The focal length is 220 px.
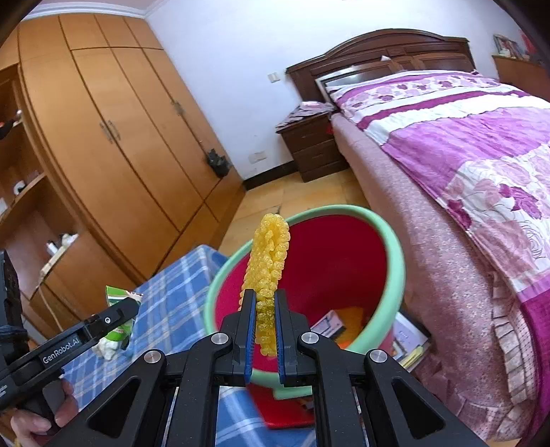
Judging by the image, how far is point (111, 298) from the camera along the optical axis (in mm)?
148

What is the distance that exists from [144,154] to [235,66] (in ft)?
4.063

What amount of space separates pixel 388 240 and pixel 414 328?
0.304 metres

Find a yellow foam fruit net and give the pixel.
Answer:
(268, 251)

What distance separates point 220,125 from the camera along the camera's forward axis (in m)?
1.987

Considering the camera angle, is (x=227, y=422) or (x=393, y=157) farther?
(x=393, y=157)

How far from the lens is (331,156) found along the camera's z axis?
5.607 feet

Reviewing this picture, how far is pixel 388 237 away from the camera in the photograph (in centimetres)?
19.9

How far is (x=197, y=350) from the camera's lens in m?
0.063

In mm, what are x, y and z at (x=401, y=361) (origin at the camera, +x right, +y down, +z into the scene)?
(229, 239, 287)

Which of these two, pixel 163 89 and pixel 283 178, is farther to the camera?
pixel 283 178

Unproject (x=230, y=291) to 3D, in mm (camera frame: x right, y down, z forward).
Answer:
(-65, 97, 303)

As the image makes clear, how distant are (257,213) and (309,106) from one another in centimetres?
100.4

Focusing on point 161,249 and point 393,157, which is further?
point 161,249

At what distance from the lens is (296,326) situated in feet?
0.269

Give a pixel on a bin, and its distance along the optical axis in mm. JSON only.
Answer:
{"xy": [393, 259], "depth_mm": 179}

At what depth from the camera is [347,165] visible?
1730 mm

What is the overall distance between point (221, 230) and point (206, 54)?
5.628 feet

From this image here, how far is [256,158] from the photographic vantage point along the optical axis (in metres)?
2.167
